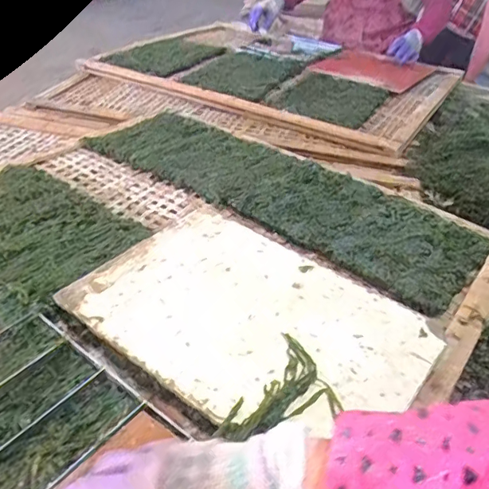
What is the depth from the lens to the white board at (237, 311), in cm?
58.6
